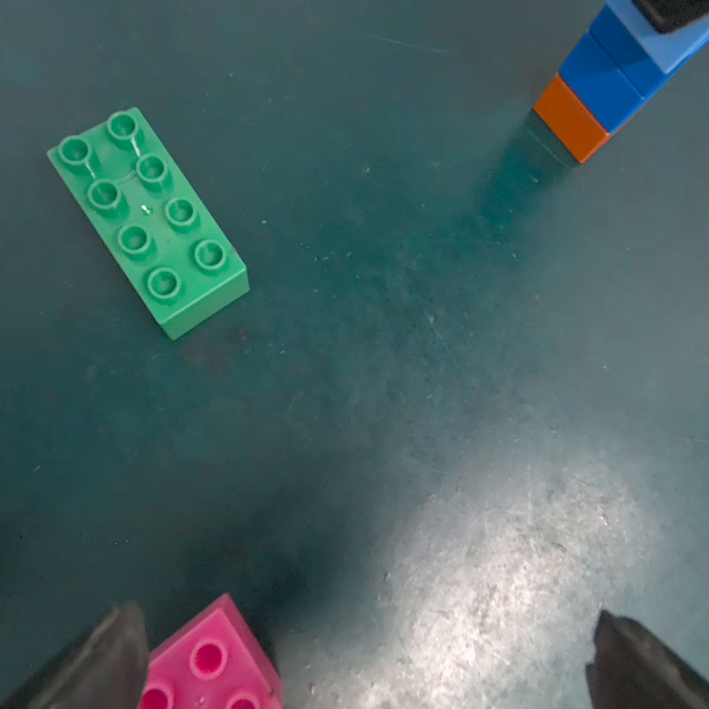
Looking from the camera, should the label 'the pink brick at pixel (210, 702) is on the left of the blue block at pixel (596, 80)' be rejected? No
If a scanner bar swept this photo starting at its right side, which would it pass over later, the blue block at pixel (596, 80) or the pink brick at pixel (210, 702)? The pink brick
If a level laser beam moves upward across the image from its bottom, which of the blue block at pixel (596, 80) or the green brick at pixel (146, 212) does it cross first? The green brick
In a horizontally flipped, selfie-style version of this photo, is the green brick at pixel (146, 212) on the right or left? Right
